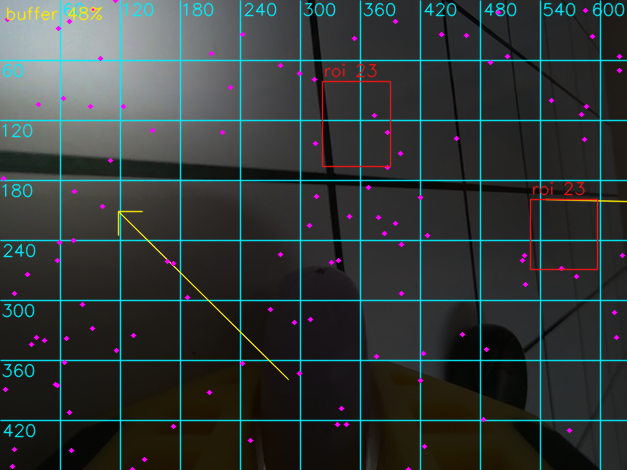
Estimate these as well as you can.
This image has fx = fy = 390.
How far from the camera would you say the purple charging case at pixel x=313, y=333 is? 7.1 centimeters
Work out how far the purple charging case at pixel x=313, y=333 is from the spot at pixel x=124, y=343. 4.0 centimeters
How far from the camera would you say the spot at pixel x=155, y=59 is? 9.0 centimeters
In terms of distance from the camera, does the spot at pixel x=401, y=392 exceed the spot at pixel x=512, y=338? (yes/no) no
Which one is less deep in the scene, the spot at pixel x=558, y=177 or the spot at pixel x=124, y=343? the spot at pixel x=124, y=343
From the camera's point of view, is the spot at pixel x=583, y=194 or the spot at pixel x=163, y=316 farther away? the spot at pixel x=583, y=194
